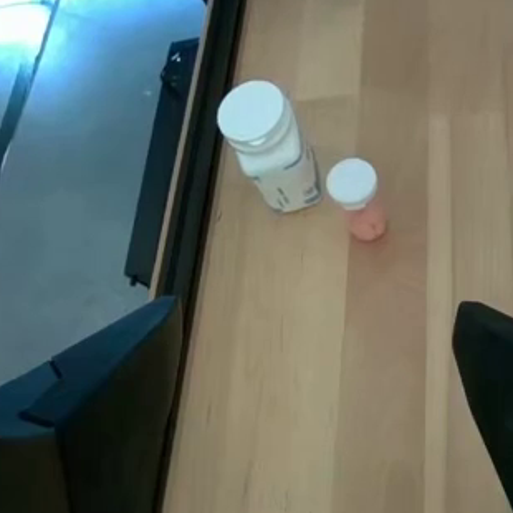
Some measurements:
Operator: Suppose the planner flips the frame vertically. Which side, right or left, holds the small pink bottle at column 353, row 176?
Robot: Right.
Operator: If the photo is flipped horizontally, on which side of the small pink bottle at column 353, row 176 would the white bottle at column 257, row 118 appear: left or right?
Robot: Right.
